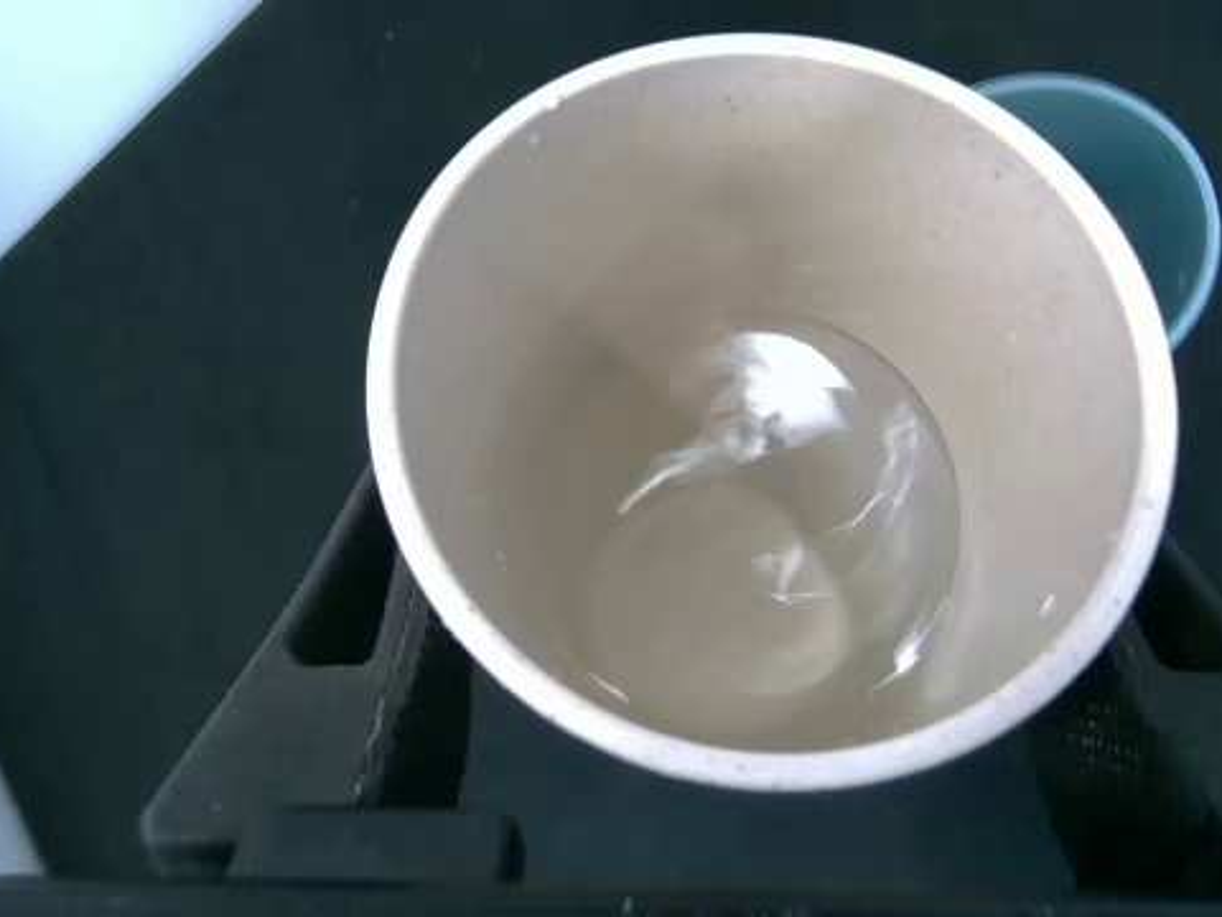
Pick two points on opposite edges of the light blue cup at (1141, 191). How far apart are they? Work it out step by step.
Physical size ≈ 5.4 cm
Endpoints: (1052, 74), (1212, 284)
Size in the image = √((1212 − 1052)² + (284 − 74)²) = 264 px
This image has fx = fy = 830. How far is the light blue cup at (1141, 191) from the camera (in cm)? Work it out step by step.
Depth = focal length × physical size / size in the image = 830 × 5.4 / 264 = 17.0 cm
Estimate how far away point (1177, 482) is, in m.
0.24
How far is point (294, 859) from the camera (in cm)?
6.3
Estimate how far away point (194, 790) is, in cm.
6.8
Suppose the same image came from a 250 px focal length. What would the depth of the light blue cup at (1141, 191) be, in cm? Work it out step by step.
Depth = focal length × physical size / size in the image = 250 × 5.4 / 264 = 5.1 cm
